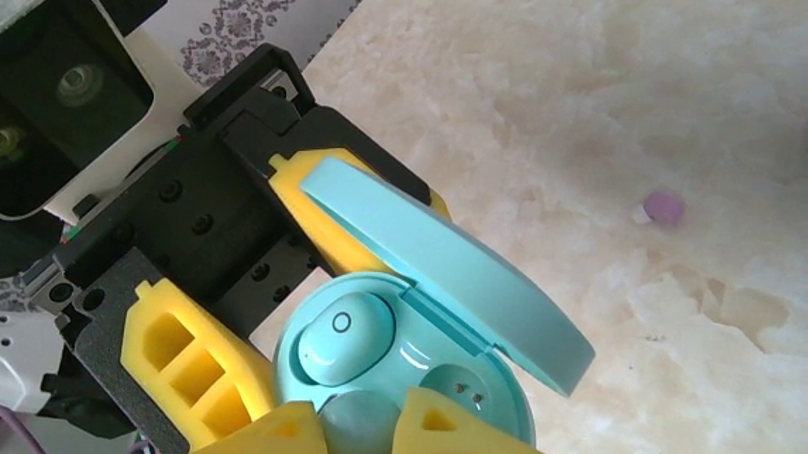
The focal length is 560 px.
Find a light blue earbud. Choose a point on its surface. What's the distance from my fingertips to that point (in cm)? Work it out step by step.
Where the fingertips would meet: at (360, 431), depth ≈ 9.3 cm
Light blue earbud: at (351, 334), depth ≈ 10.1 cm
Ahead = object depth - fingertip depth = 10.1 - 9.3 = 0.8 cm
Right of the fingertips ≈ -0.2 cm
Down from the fingertips ≈ -1.5 cm
Straight-line distance = √(ahead² + right² + down²) = √(0.8² + (-0.2)² + (-1.5)²) = 1.7 cm
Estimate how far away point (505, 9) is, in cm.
49.9
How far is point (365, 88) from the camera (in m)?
0.576
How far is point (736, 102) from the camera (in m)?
0.337
